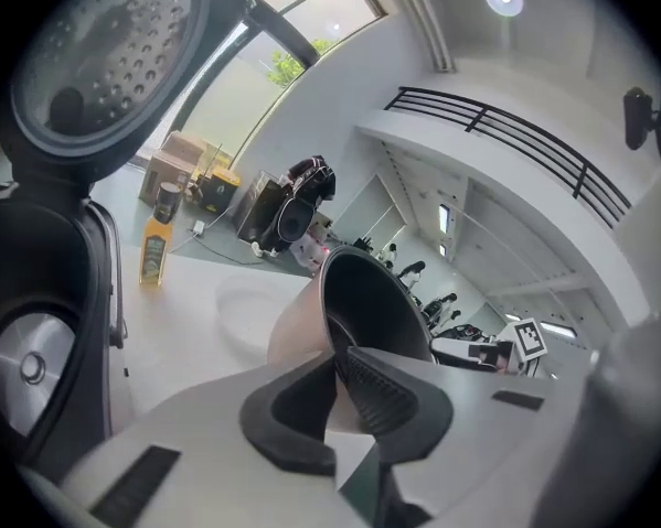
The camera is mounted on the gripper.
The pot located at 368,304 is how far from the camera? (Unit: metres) 0.253 m, roughly.
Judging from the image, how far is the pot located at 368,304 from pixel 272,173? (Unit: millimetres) I'd say 2722 mm.
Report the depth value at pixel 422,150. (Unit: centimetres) That's 171.2 cm.
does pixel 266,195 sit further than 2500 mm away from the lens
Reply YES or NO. NO.
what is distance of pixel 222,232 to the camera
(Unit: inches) Roughly 70.8 in.
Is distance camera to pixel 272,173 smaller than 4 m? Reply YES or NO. YES.
